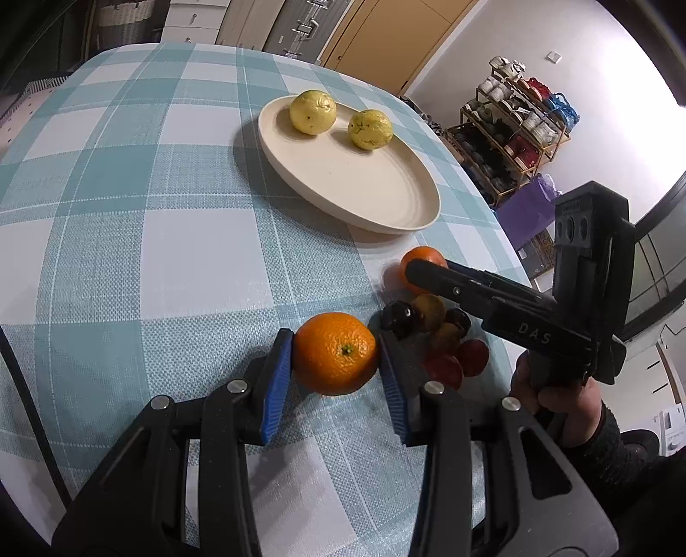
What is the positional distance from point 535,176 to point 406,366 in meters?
1.64

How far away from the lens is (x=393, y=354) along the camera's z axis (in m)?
0.10

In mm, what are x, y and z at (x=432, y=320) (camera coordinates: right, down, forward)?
(65, 36, 170)

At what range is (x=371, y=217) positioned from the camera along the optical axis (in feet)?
0.73

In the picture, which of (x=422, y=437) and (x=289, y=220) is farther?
(x=289, y=220)

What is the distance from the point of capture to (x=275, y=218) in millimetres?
179

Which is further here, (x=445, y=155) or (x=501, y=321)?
(x=445, y=155)

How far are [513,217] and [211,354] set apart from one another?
64.44 inches

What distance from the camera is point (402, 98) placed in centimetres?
200.3

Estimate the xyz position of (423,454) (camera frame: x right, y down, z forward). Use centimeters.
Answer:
(5.8, 12.4, 13.6)

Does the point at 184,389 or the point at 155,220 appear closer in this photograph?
the point at 184,389

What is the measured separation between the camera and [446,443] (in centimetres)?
5.3

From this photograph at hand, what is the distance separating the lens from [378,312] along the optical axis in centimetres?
17.9

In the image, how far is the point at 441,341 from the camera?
16.8 cm

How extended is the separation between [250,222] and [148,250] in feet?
0.23

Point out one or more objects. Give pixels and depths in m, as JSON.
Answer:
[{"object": "counter", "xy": [149, 257], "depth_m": 0.123}]

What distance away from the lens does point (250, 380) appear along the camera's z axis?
0.281 feet

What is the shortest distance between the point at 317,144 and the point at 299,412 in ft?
0.76
